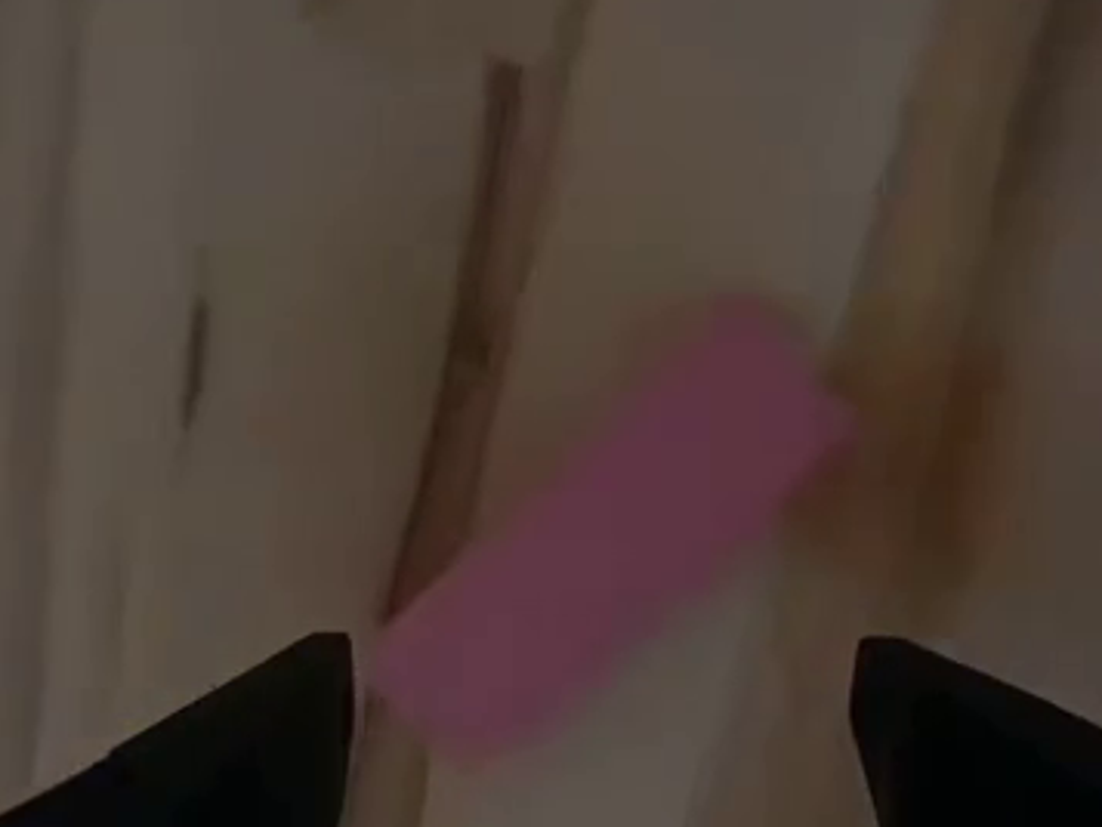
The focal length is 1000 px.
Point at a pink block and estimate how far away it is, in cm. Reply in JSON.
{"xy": [659, 501], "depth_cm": 15.1}
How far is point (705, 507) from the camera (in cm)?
15.1
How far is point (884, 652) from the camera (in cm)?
10.2
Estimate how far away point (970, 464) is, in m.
0.144
